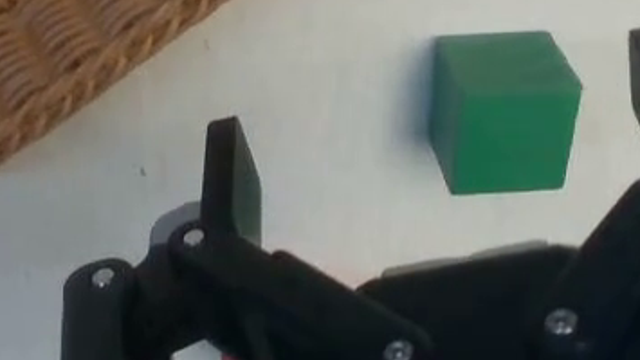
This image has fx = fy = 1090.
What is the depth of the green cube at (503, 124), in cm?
45.9
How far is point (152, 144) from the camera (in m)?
0.482
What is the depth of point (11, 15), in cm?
41.9
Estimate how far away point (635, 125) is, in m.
0.502
